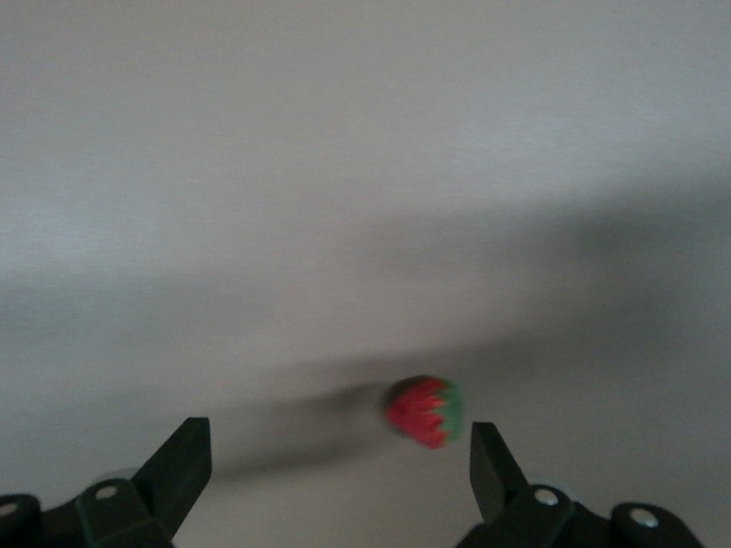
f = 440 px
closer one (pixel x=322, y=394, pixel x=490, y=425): pixel x=490, y=425
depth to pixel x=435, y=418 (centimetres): 20.3
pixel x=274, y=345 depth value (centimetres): 21.4
